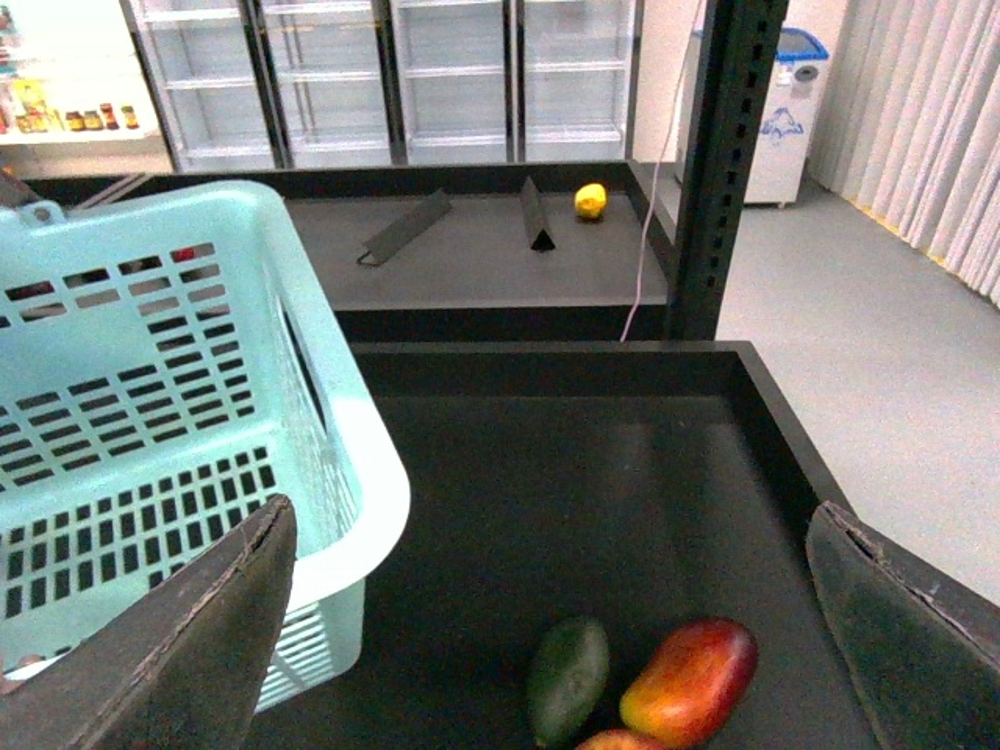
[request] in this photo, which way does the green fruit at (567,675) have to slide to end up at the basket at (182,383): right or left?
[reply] Left
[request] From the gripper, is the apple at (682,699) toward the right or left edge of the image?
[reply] Right
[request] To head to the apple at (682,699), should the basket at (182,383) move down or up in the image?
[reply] Down
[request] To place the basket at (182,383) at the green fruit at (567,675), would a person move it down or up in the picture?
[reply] Down
